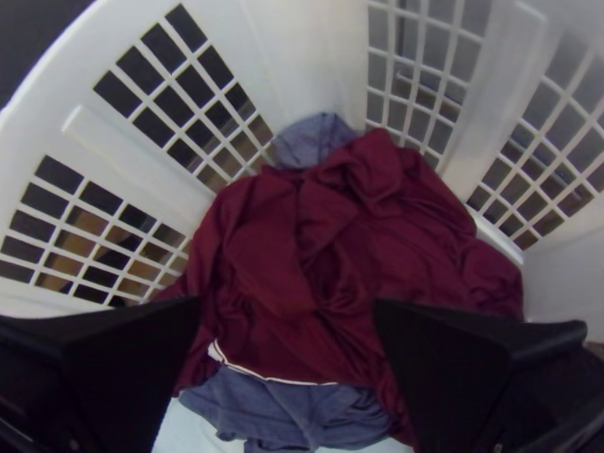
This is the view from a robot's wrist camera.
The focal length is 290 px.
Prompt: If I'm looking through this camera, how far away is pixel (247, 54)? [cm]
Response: 19.6 centimetres

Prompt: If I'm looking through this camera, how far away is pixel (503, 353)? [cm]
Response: 4.3 centimetres

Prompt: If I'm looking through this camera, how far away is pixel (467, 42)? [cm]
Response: 12.9 centimetres

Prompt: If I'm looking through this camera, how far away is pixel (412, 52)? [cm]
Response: 16.7 centimetres

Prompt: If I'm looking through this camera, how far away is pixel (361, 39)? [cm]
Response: 18.2 centimetres

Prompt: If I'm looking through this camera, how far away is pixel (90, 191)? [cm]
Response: 16.1 centimetres

